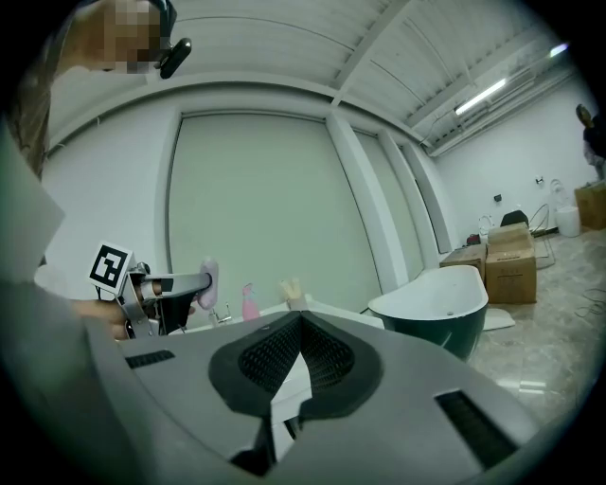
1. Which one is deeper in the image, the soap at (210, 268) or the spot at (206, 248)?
the spot at (206, 248)
